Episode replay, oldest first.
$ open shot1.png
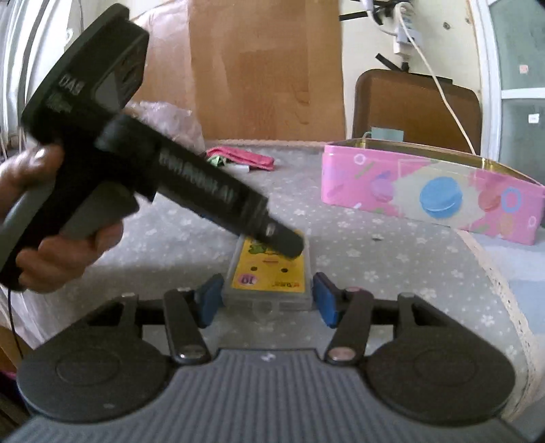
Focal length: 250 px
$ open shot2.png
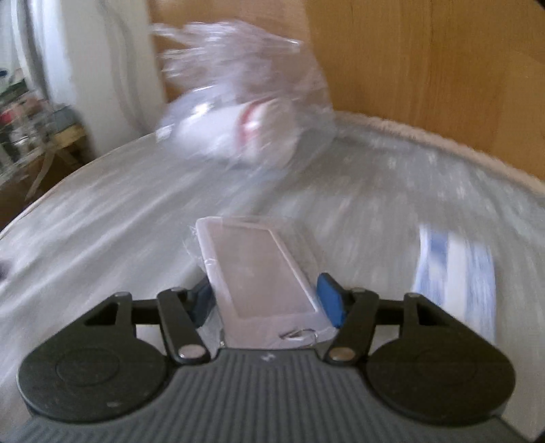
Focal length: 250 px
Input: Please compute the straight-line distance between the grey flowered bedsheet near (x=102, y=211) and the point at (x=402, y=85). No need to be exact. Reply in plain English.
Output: I get 341 millimetres.
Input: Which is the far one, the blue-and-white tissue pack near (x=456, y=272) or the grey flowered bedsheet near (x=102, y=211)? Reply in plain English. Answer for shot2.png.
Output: I think the grey flowered bedsheet.
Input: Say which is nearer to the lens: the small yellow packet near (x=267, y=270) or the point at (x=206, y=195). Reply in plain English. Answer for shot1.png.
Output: The point at (x=206, y=195) is nearer.
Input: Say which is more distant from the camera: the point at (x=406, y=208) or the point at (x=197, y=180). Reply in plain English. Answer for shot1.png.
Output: The farther one is the point at (x=406, y=208).
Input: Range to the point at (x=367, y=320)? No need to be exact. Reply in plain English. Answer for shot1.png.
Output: Roughly 69 millimetres.
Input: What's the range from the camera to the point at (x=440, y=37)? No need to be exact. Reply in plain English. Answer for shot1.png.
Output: Maybe 416 millimetres.
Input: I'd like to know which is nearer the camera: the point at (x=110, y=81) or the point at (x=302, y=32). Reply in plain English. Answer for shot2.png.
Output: Pretty sure it's the point at (x=302, y=32).
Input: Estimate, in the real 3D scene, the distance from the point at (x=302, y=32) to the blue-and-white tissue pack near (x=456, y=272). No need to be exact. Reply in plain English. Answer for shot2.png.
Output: ~277 millimetres
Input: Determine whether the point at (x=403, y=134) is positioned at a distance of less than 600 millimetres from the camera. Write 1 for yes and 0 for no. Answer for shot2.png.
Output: 1
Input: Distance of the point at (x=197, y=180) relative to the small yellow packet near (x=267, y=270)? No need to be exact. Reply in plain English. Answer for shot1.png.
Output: Roughly 74 millimetres.
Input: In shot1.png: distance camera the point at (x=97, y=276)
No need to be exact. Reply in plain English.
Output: It's roughly 165 millimetres from the lens.
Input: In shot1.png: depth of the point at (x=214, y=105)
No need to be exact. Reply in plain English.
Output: About 635 millimetres from the camera.
